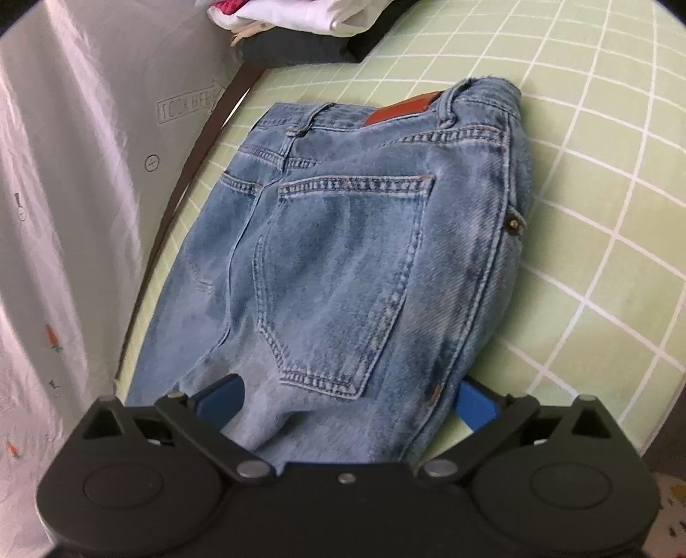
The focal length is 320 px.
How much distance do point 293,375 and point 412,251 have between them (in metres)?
0.106

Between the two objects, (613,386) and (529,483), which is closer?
(529,483)

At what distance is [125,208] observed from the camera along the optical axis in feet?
1.474

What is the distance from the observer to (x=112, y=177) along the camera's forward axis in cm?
40.3

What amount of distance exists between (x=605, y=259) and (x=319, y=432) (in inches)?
7.55

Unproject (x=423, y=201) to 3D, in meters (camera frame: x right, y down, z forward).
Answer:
(0.036, -0.048, 0.151)

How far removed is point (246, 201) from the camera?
0.303 meters

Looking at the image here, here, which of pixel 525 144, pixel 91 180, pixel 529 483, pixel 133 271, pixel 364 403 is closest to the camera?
pixel 529 483

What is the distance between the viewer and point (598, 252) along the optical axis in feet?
0.393

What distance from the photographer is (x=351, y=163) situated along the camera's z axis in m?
0.186

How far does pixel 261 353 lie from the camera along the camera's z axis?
0.242 meters

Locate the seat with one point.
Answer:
(351, 257)

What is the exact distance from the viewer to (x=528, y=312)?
0.138m

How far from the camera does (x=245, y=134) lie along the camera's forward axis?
0.431 meters

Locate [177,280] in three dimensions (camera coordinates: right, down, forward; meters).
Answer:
(-0.243, -0.027, 0.399)

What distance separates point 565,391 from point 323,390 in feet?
0.421

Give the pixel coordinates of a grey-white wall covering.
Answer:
(77, 171)

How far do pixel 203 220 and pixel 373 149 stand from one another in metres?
0.257

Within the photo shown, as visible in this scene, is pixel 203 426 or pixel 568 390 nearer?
pixel 203 426
